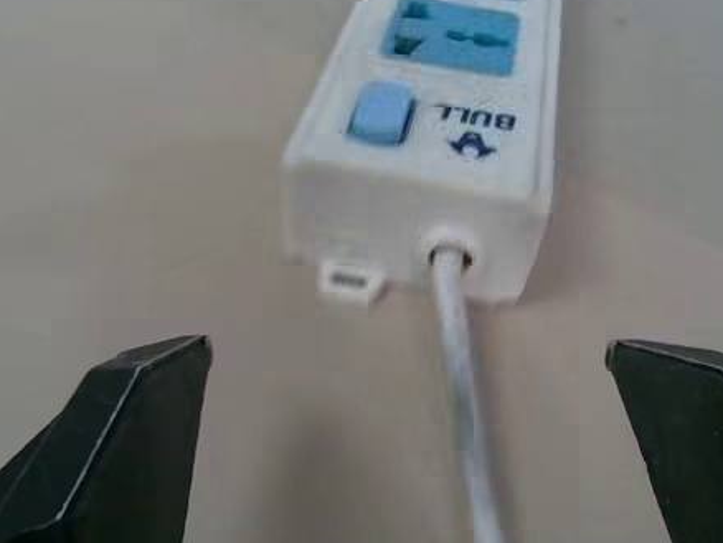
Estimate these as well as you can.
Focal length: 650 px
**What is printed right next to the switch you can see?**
A brand name and logo

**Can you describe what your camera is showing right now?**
A white BULL power strip with a blue socket panel, a blue switch and a white cord lies on a plain pale surface, with two dark gripper fingers at the lower edges.

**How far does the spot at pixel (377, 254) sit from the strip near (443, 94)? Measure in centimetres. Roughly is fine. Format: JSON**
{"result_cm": 4}

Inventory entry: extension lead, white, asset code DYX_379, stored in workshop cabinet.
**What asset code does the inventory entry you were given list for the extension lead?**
The asset code listed is DYX_379.

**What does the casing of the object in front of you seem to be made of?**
It seems to be made of hard plastic.

